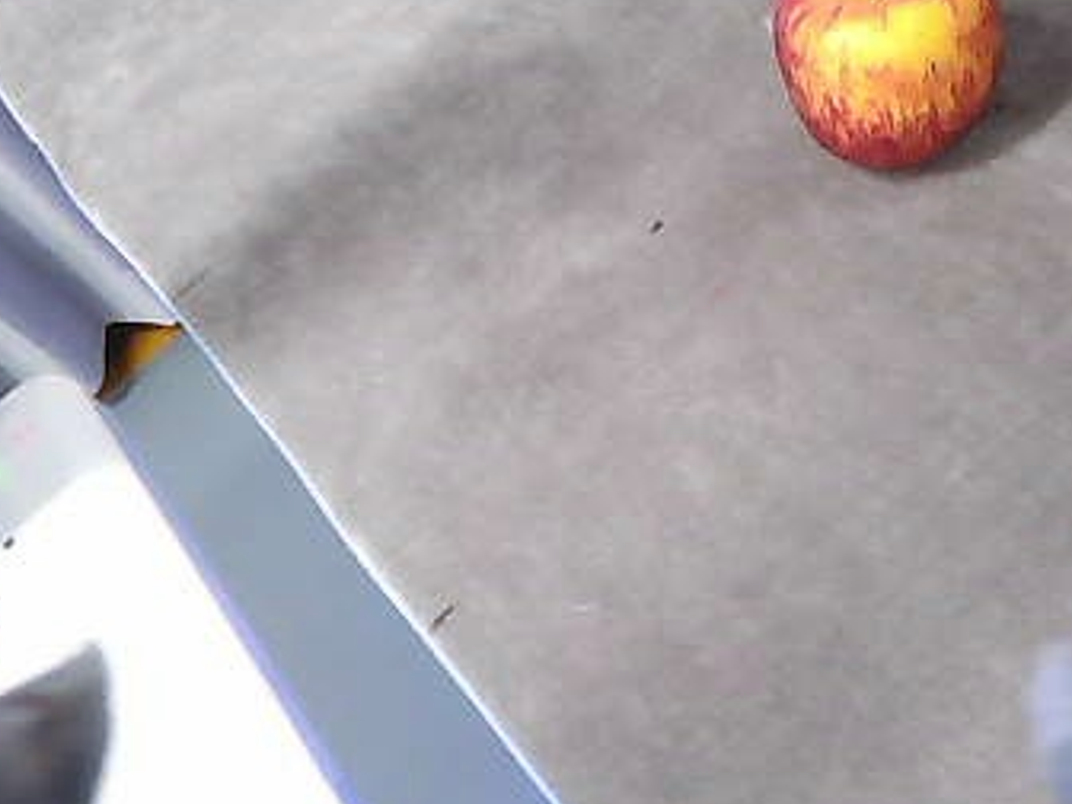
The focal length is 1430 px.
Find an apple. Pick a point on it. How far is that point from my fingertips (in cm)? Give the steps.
Where the fingertips would meet: at (585, 688), depth ~ 13.4 cm
Apple: at (888, 33), depth ~ 42.8 cm
Forward = object depth - fingertip depth = 42.8 - 13.4 = 29.4 cm
Right of the fingertips ~ 9.0 cm
Down from the fingertips ~ -13.8 cm
Straight-line distance = sqrt(forward**2 + right**2 + down**2) = sqrt(29.4**2 + 9.0**2 + (-13.8)**2) = 33.7 cm
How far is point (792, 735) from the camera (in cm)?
38.6
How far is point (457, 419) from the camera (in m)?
0.50
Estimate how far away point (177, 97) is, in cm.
67.7
